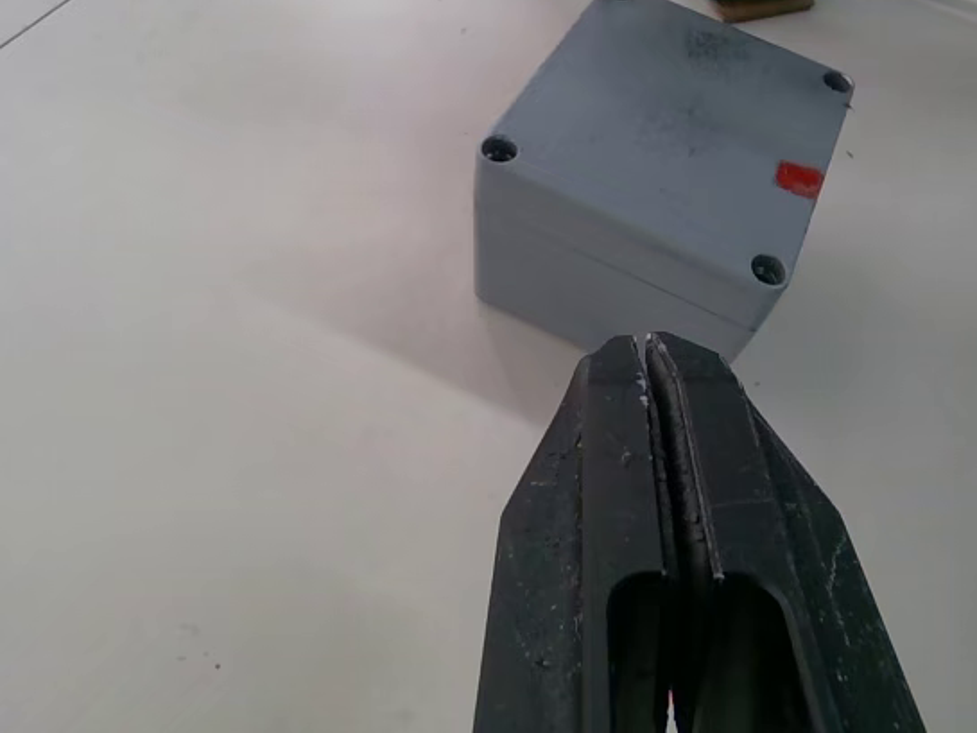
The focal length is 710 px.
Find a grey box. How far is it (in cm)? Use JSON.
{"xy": [651, 172], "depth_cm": 14.2}
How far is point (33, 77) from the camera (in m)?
0.196
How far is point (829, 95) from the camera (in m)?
0.163
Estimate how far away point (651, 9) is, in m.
0.168
